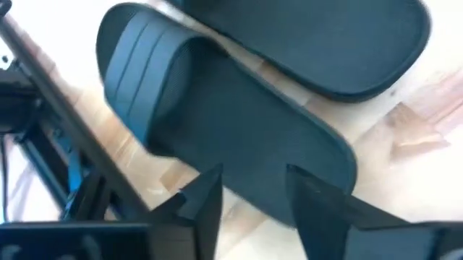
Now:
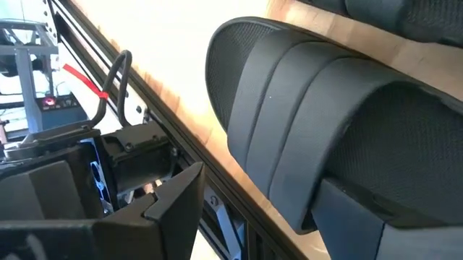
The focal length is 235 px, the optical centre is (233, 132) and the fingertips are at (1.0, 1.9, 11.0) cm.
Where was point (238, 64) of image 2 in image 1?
[121, 29]
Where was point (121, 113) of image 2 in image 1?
out of view
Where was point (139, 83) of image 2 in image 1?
[13, 37]
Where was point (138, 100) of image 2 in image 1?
[7, 51]
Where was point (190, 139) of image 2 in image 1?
[59, 98]
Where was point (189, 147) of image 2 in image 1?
[57, 103]
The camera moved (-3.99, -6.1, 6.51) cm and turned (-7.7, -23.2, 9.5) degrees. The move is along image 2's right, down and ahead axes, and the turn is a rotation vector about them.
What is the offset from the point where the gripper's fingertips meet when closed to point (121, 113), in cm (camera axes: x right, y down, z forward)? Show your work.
Same point in image 1: out of view, so can't triangulate
Estimated depth ~ 24.6 cm
Right of the camera = (x - centre x) * depth / focal length = (121 - 233) * 24.6 / 235 = -11.7 cm
Down from the camera = (y - centre y) * depth / focal length = (113 - 132) * 24.6 / 235 = -2.0 cm
Offset = (right, down, depth) - fingertips = (-11.7, -2.0, 24.6) - (1.0, 1.9, 11.0) = (-12.7, -3.9, 13.6) cm
Is that point where the fingertips would close? no
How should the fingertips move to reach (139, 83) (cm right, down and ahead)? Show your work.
Same point in image 1: (13, 37)
Lens distortion: small
Without the rotation = (13, 37) rotated by (7.7, 23.2, -9.5) degrees = (131, 50)
Disparity in y = 50 - 83 = -33 px
Pixels from centre = 50 - 132 = -82 px
Depth = (focal length * move down - pixels from centre * move ahead) / disparity = (235 * (-6.1) - (-82) * 6.51) / (-33) = (-1433.5 - (-533.82)) / (-33) = -899.68 / (-33) = 27.3 cm
Right of the camera = (x - centre x) * depth / focal length = (139 - 233) * 27.3 / 235 = -10.9 cm
Down from the camera = (y - centre y) * depth / focal length = (83 - 132) * 27.3 / 235 = -5.7 cm
Offset = (right, down, depth) - fingertips = (-10.9, -5.7, 27.3) - (1.0, 1.9, 11.0) = (-11.9, -7.6, 16.3) cm
Is that point where the fingertips would close? no
